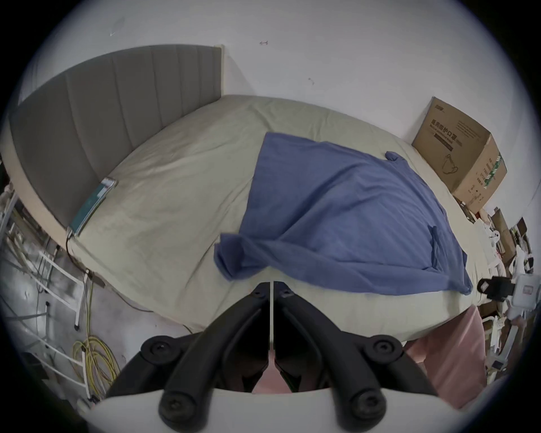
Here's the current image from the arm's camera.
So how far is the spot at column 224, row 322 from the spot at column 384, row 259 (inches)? About 10.4 in apart.
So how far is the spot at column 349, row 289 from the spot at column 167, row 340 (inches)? About 8.2 in apart.
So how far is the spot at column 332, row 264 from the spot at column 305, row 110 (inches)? About 31.6 in apart.
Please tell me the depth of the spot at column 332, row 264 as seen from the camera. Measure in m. That's 0.193 m.
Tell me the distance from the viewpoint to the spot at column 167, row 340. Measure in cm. The depth is 4.8 cm.
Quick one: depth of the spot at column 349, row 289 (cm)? It's 18.4 cm away.
